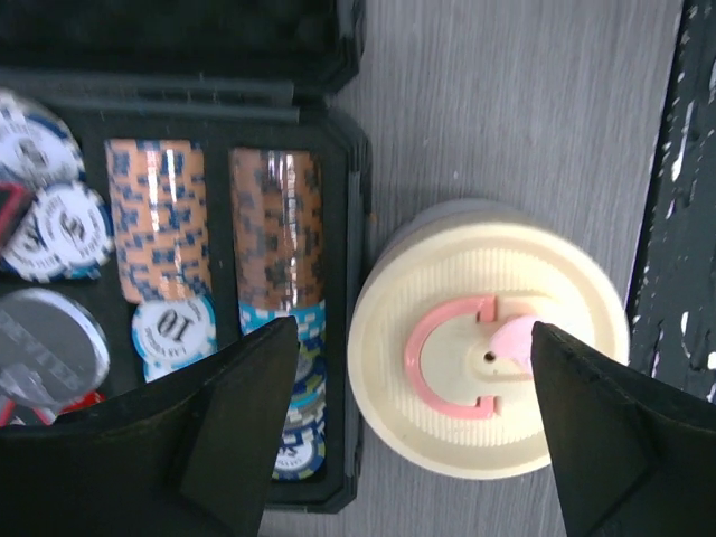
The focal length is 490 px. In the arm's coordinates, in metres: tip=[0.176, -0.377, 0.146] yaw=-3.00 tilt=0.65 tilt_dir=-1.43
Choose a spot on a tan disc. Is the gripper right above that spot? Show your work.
Tan disc: pixel (479, 274)
Going straight down, the gripper lands at: (415, 290)
Error right in the picture ≈ 0.026 m
Error up in the picture ≈ 0.005 m
Picture right, in the arm's axes = (cos(yaw), sin(yaw)) = (cos(-3.00), sin(-3.00)) = (-0.990, -0.141)
Picture up, in the arm's axes = (-sin(yaw), cos(yaw)) = (0.141, -0.990)
Move = error right · picture right + error up · picture up = 0.026 · (-0.990, -0.141) + 0.005 · (0.141, -0.990) = (-0.025, -0.009) m
Target = tip + move = (0.176, -0.377) + (-0.025, -0.009) = (0.151, -0.386) m
Length of the move = √((-0.025)² + (-0.009)²) = 0.027 m
Lined up (within 0.02 m)? 0.027 ≥ 0.02, so no
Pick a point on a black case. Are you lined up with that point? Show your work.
Black case: pixel (225, 88)
Going straight down, the gripper lands at: (415, 290)
Error right in the picture ≈ -0.078 m
Error up in the picture ≈ 0.080 m
Picture right, in the arm's axes = (cos(yaw), sin(yaw)) = (cos(-3.00), sin(-3.00)) = (-0.990, -0.141)
Picture up, in the arm's axes = (-sin(yaw), cos(yaw)) = (0.141, -0.990)
Move = error right · picture right + error up · picture up = -0.078 · (-0.990, -0.141) + 0.080 · (0.141, -0.990) = (0.088, -0.068) m
Target = tip + move = (0.176, -0.377) + (0.088, -0.068) = (0.264, -0.445) m
Length of the move = √(0.088² + (-0.068)²) = 0.111 m
Lined up (within 0.02 m)? 0.111 ≥ 0.02, so no
